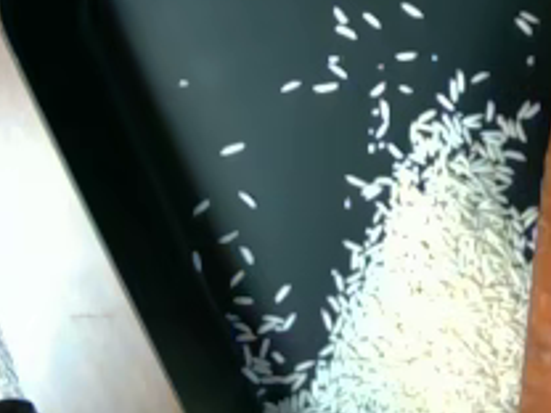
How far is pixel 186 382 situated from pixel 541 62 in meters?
0.141

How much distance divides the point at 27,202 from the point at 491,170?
0.140 m

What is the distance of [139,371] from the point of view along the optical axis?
0.286m

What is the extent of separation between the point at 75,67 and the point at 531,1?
0.136 meters

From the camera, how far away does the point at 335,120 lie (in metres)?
0.264

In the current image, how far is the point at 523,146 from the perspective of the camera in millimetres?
261

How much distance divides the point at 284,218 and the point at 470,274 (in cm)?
6.1

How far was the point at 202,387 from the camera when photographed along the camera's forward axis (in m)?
0.262

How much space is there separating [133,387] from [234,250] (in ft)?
0.180

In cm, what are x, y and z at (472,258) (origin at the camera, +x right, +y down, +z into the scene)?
(6.3, 1.6, 26.8)

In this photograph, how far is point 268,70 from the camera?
0.262m

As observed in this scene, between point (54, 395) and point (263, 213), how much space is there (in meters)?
0.087

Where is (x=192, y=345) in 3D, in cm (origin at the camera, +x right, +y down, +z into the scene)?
(-2.3, 4.0, 26.6)

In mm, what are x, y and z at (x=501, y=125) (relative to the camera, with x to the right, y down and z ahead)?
(71, -25, 260)

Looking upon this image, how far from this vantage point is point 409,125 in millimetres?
262

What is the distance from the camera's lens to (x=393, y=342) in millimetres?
275

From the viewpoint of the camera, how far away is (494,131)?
260mm

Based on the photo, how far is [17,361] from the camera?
0.288m
